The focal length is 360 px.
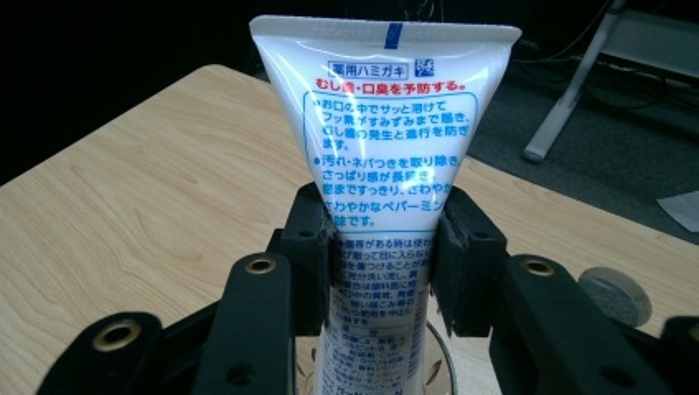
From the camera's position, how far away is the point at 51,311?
0.281 metres

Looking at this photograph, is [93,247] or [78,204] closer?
[93,247]

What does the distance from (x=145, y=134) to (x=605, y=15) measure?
1412 millimetres

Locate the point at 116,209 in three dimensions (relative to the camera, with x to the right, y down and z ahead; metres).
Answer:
(-0.226, 0.011, 0.347)

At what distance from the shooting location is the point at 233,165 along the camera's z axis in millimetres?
381

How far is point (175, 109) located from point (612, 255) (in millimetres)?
491

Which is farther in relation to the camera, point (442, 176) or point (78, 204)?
point (78, 204)

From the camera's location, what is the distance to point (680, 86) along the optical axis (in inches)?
59.20

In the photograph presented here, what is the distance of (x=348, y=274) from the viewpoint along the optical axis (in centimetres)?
9.2

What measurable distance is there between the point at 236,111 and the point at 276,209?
0.172 metres

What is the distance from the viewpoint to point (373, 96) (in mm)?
82

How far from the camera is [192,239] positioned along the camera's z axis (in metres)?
0.321

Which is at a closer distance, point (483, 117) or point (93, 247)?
point (93, 247)

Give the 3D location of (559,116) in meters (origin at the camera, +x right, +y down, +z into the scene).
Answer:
(0.813, -0.317, 1.365)

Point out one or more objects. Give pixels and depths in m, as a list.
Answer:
- white toothpaste tube [388,124]: 0.083 m
- round grey floor disc [615,295]: 0.286 m

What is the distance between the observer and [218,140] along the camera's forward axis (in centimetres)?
40.8

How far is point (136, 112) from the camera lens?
17.61 inches
